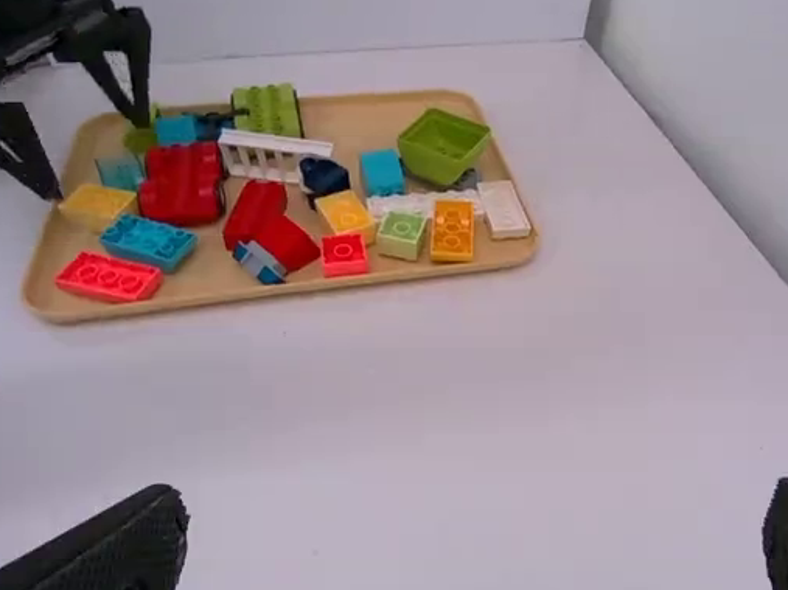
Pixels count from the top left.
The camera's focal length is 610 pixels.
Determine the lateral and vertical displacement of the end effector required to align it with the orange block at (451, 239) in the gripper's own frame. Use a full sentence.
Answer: To center the orange block at (451, 239) on the tool axis, the gripper moves 2.2 centimeters to the left and 9.7 centimeters down.
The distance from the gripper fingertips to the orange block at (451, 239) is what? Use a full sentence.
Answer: The distance separating the orange block at (451, 239) from the fingertips is 38.7 centimeters.
